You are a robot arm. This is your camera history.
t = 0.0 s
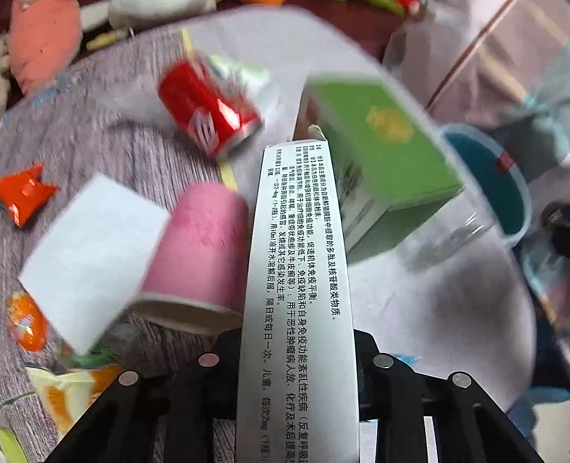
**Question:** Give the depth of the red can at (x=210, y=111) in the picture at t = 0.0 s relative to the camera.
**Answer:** 185 millimetres

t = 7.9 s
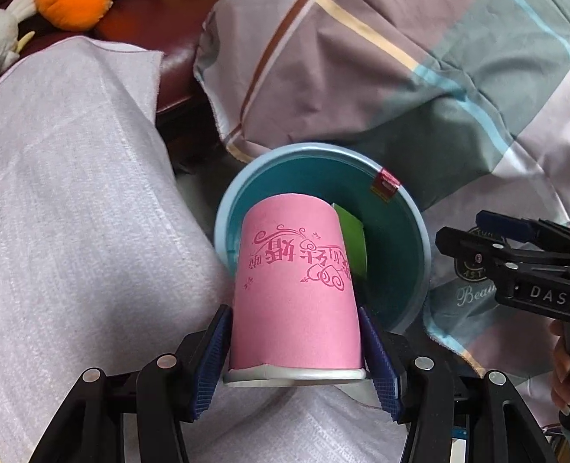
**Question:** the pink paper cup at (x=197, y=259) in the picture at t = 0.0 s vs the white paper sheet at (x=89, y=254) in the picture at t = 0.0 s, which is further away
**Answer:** the white paper sheet

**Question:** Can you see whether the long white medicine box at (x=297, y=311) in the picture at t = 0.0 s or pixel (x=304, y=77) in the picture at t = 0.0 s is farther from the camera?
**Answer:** pixel (x=304, y=77) in the picture at t = 0.0 s

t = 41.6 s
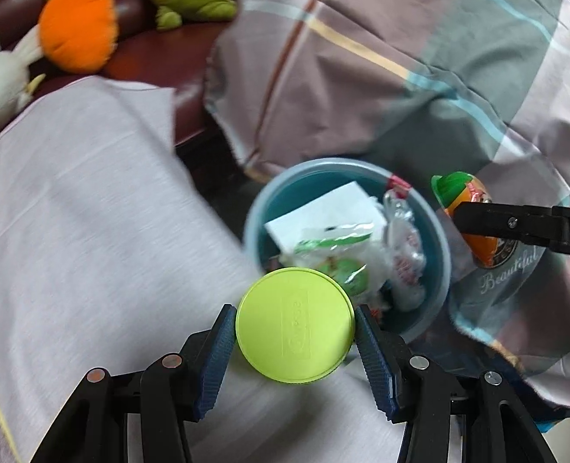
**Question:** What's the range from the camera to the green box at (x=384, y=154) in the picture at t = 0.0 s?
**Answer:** 119 millimetres

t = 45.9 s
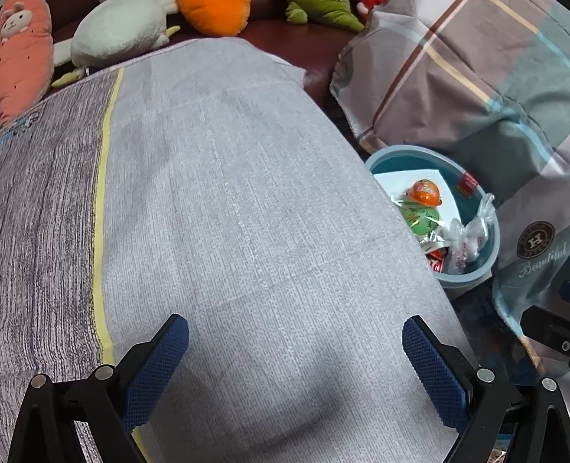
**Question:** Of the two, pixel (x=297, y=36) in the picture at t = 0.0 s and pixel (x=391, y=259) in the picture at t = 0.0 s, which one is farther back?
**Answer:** pixel (x=297, y=36) in the picture at t = 0.0 s

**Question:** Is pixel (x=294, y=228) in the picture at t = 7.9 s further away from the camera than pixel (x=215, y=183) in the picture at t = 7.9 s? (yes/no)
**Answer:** no

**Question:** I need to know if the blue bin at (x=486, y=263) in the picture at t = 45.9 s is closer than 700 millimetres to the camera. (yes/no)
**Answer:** yes

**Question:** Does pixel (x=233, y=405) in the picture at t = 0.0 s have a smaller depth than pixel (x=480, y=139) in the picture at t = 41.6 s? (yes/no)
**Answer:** yes

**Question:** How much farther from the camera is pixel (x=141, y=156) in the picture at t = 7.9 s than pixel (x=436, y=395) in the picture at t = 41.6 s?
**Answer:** 123 millimetres

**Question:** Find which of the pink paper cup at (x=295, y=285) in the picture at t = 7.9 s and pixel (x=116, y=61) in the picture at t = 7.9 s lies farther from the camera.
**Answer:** pixel (x=116, y=61) in the picture at t = 7.9 s

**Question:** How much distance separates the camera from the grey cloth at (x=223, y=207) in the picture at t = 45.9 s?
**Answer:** 212 millimetres

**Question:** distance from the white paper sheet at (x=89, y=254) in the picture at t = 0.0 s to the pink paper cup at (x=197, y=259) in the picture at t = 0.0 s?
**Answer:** 103 millimetres

